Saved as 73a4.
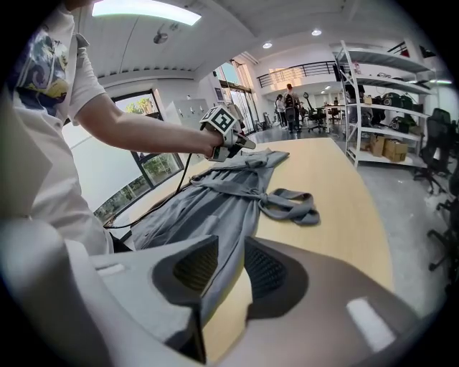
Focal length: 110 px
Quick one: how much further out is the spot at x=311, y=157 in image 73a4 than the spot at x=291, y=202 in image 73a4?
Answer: My estimate is 17.4 cm.
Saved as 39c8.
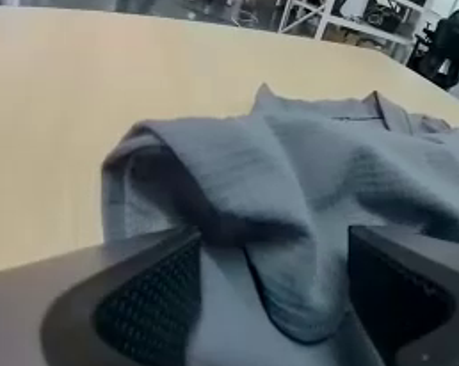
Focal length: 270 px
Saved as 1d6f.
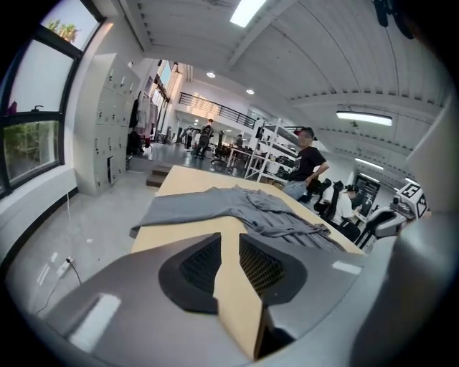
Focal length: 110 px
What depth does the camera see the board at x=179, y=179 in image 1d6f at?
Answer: The board at x=179, y=179 in image 1d6f sits about 56.4 cm away.
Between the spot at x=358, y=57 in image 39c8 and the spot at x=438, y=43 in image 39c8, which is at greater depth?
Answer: the spot at x=438, y=43 in image 39c8
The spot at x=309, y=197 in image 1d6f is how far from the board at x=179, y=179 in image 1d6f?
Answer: That's roughly 328.0 cm.
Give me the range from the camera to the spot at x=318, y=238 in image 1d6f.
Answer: That's 36.3 cm.
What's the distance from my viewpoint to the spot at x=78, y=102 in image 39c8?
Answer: The depth is 25.1 cm.
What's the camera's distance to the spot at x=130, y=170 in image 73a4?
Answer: I'd say 172.8 cm.
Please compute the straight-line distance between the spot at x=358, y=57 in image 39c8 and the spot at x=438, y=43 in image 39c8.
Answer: About 232.3 cm, straight-line.
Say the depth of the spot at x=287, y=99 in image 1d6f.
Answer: Maybe 241.5 cm.
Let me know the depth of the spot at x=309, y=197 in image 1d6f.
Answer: 259.1 cm, roughly.
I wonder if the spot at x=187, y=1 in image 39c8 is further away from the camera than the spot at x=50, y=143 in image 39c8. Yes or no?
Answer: yes
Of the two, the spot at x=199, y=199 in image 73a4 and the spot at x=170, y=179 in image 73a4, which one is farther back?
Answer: The spot at x=170, y=179 in image 73a4.
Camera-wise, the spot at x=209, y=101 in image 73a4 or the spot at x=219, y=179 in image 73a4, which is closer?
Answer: The spot at x=219, y=179 in image 73a4 is the nearer one.
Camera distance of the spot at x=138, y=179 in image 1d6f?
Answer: Close to 178.6 cm.
